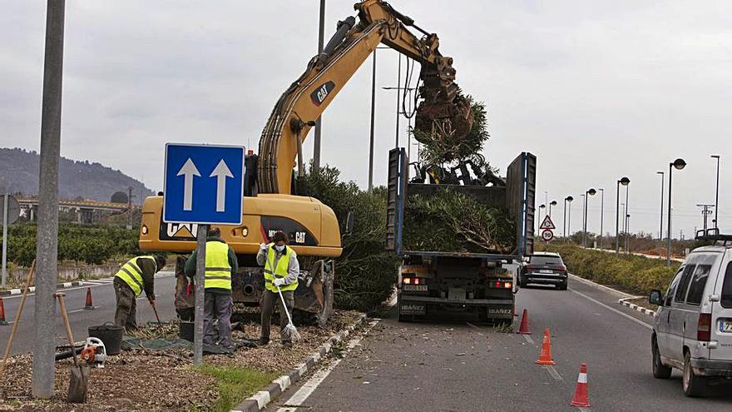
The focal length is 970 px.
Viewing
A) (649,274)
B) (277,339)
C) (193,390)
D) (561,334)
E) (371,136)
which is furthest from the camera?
(371,136)

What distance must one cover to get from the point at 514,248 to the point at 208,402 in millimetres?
11519

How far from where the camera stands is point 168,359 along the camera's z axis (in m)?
11.2

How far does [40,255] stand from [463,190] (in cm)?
1416

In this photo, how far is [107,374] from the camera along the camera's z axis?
9.67 m

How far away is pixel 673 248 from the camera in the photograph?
78062 mm

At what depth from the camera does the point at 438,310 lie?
2306 cm

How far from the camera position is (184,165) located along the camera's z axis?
10.4 metres

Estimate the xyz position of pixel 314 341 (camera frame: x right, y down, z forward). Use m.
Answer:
(-0.79, 2.10, 14.98)

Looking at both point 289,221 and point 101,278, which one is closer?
point 289,221

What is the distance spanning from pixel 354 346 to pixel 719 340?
6.52 meters

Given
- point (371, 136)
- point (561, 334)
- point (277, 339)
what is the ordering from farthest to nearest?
1. point (371, 136)
2. point (561, 334)
3. point (277, 339)

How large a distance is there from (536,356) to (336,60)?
698 centimetres

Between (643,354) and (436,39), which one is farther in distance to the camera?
(436,39)

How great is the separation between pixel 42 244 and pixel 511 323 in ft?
44.4

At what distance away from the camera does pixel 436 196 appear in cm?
2078

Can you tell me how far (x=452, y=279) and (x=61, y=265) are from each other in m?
26.7

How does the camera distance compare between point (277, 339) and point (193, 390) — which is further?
point (277, 339)

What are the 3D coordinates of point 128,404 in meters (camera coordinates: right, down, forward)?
(-2.04, 1.70, 8.29)

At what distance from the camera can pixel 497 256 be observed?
758 inches

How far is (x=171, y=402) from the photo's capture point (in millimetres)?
8555

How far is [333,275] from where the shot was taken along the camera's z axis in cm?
1956

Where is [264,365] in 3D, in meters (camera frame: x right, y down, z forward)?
(-1.22, 1.93, 11.64)
